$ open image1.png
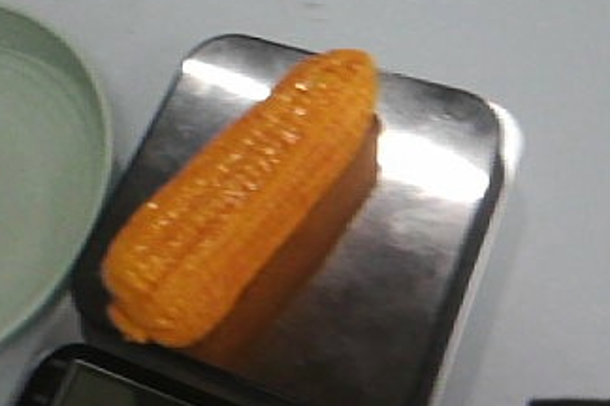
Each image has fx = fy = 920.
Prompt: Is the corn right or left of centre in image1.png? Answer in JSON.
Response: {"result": "left"}

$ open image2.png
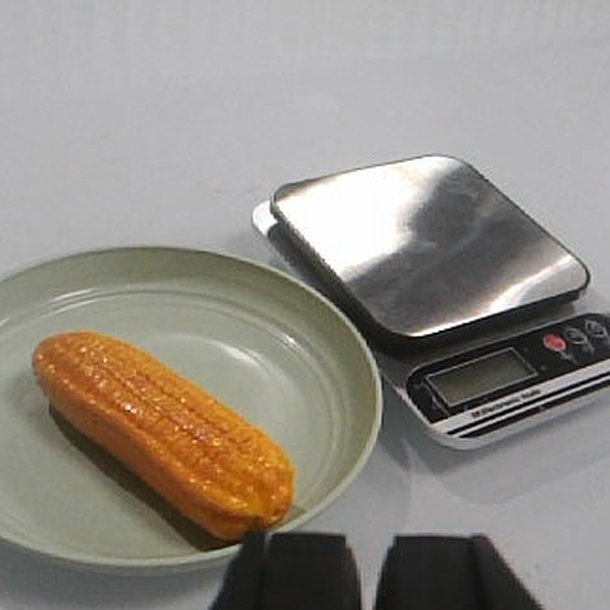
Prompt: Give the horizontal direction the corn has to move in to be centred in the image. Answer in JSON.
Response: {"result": "right"}

